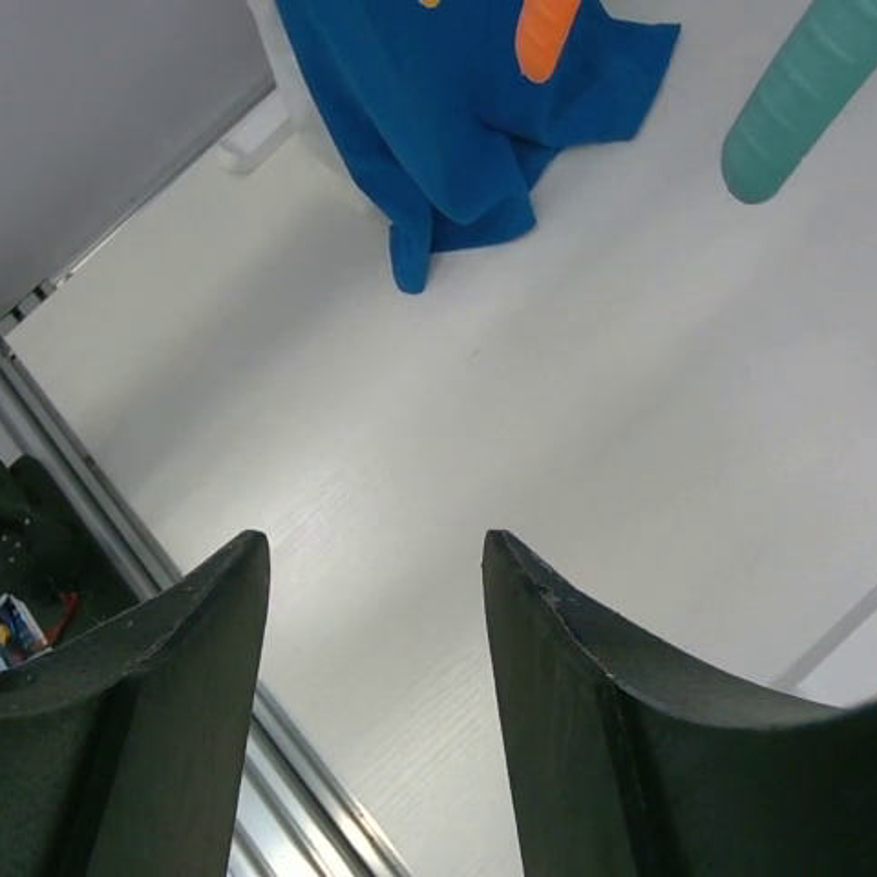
### Looking at the image, does the blue fabric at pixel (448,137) sit to the right of the end effector?
Yes

### What is the forward (approach-axis) distance from the jaw tips to the blue fabric? Round it.
Around 42cm forward.

